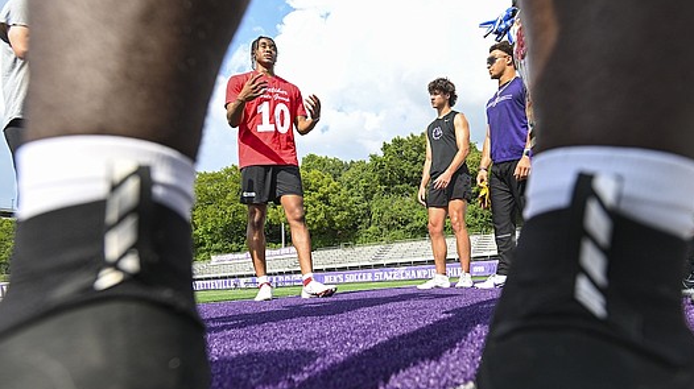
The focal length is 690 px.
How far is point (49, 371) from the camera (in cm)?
31.2
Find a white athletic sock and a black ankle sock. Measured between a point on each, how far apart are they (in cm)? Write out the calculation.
White athletic sock: at (640, 177), depth ≈ 34.4 cm
Black ankle sock: at (622, 292), depth ≈ 33.7 cm
Difference across the image ≈ 5.8 cm
Depth difference = 34.4 − 33.7 = 0.7 cm
Straight-line distance = √(difference across the image² + depth difference²) = √(5.8² + 0.7²) = 5.8 cm
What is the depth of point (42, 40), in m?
0.35
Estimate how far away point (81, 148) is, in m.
0.33
